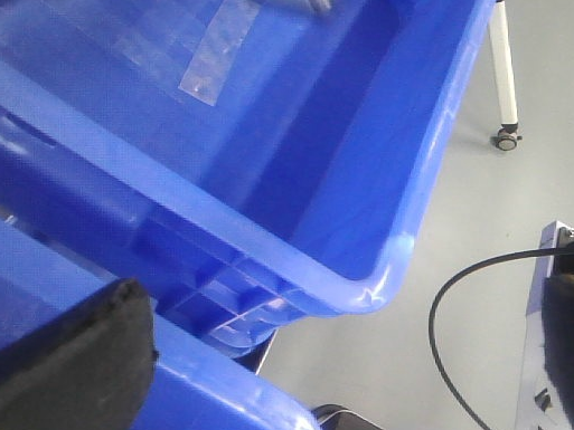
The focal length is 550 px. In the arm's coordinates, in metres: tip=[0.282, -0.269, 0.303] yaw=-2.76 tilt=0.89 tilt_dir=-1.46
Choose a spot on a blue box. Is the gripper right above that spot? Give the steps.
Blue box: pixel (236, 152)
Where the gripper would land: (244, 403)
Offset right in the picture ≈ 0.005 m
Offset up in the picture ≈ 0.200 m
Picture right, in the arm's axes = (cos(yaw), sin(yaw)) = (cos(-2.76), sin(-2.76)) = (-0.928, -0.372)
Picture up, in the arm's axes = (-sin(yaw), cos(yaw)) = (0.372, -0.928)
Move = offset right × picture right + offset up × picture up = 0.005 × (-0.928, -0.372) + 0.200 × (0.372, -0.928) = (0.070, -0.187) m
Goal = tip + move = (0.282, -0.269) + (0.070, -0.187) = (0.352, -0.456) m
Distance to move = √(0.070² + (-0.187)²) = 0.200 m
Lined up (within 0.02 m)? 0.200 ≥ 0.02, so no
